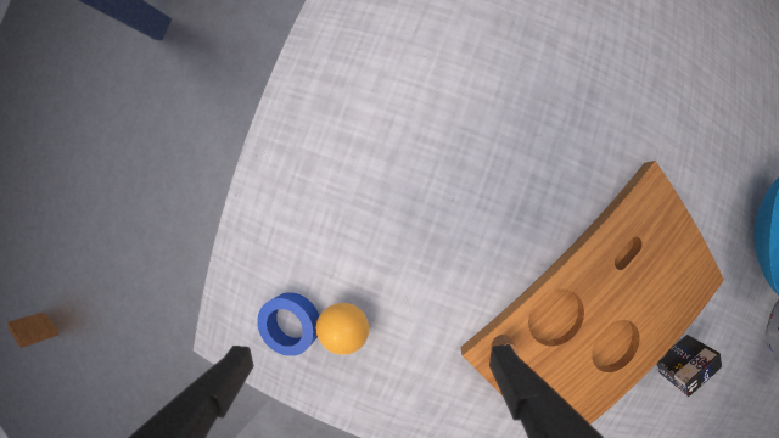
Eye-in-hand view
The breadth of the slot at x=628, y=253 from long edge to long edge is 0.5 in.
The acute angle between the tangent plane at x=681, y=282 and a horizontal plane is 0 degrees.
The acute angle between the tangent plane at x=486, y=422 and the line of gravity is 90 degrees.
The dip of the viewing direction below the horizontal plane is 82 degrees.
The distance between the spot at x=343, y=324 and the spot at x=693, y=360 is 11.7 in.
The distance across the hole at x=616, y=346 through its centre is 1.8 in.
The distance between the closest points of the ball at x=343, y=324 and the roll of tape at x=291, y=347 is 0.2 in.
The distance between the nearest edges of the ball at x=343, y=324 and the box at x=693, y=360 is 10.4 in.
